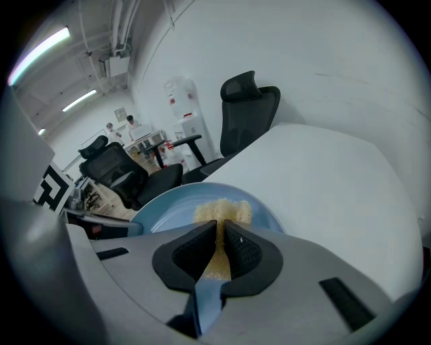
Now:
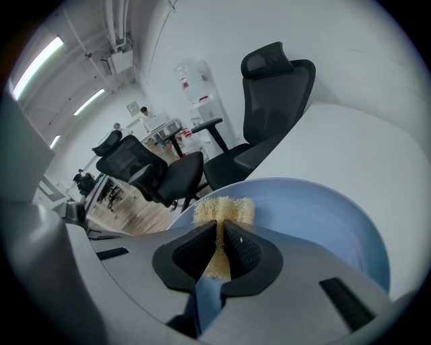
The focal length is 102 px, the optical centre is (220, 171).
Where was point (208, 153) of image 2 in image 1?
[188, 165]
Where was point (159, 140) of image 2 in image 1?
[142, 149]
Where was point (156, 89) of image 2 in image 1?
[146, 99]
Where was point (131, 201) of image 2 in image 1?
[109, 210]
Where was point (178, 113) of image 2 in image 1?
[163, 125]
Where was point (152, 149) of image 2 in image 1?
[134, 158]
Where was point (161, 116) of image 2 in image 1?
[147, 126]
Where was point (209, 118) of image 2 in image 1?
[190, 134]
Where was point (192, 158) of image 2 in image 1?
[172, 170]
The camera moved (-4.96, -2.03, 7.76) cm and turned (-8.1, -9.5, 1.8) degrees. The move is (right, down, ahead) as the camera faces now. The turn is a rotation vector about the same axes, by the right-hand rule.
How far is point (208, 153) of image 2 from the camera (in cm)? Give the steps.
In image 1: (188, 165)
Lens distortion: small
Corrected for the turn = (188, 165) rotated by (8.1, 9.5, -1.8) degrees = (205, 152)
Parallax in x = 205 - 208 = -3 px, too small to triangulate
Estimated depth ~ 138.1 cm
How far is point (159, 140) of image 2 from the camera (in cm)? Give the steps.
In image 1: (142, 149)
Lens distortion: too large to triangulate
Estimated depth ~ 315.8 cm
